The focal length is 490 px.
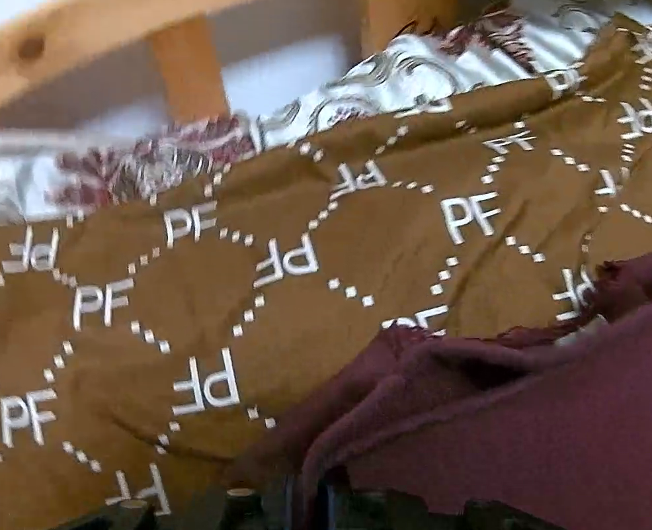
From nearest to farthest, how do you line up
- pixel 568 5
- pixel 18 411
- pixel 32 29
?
pixel 18 411 → pixel 32 29 → pixel 568 5

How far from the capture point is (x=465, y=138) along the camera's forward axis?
279 millimetres

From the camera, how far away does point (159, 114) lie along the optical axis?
0.381 metres

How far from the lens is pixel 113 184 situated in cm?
31.8

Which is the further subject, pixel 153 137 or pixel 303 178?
pixel 153 137

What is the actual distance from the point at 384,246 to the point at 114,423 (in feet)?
0.511

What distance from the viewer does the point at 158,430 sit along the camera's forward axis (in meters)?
0.204

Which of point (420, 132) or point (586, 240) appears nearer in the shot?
point (586, 240)

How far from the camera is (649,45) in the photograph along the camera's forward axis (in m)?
0.276

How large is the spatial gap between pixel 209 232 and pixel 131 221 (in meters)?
0.053

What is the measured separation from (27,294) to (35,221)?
0.181 ft

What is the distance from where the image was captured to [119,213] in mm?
280

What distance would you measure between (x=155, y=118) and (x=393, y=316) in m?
0.276

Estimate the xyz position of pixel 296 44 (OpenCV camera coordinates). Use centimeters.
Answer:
(-2.5, -20.5, 42.2)

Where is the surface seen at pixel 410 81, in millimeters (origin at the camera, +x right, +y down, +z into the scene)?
(66, -145, 362)

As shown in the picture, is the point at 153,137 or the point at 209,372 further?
the point at 153,137

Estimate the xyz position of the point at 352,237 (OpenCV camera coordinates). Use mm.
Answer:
(13, -14, 247)

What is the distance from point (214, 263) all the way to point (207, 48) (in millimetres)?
208

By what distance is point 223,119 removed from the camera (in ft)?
1.190

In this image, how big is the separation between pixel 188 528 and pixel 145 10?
35.6 cm

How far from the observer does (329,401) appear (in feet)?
0.635

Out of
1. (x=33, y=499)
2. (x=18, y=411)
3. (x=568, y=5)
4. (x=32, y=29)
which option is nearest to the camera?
(x=33, y=499)

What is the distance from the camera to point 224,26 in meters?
0.373
